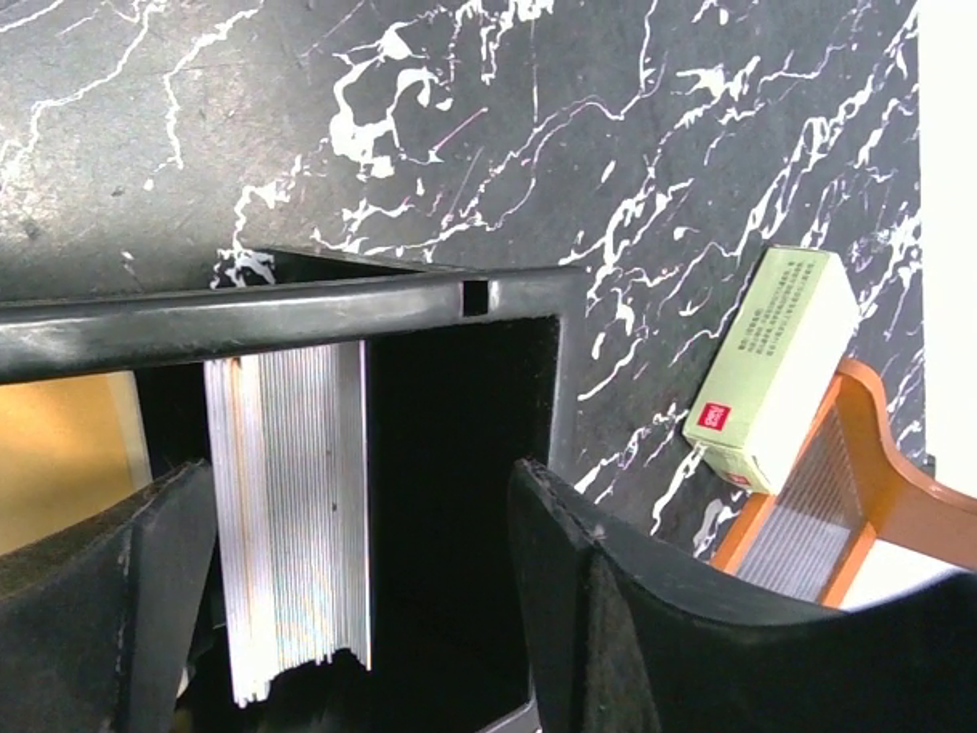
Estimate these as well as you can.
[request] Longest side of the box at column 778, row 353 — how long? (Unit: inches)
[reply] about 4.7 in
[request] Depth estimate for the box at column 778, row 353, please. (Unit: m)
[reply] about 0.330 m
